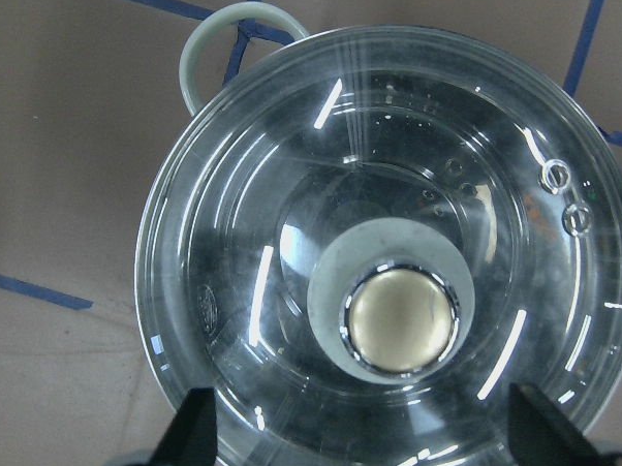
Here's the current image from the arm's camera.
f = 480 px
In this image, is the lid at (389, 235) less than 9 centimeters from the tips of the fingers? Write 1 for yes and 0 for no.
1

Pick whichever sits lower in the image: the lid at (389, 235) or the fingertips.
the fingertips

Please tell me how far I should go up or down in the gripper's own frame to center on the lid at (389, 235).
up: 5.1 centimeters

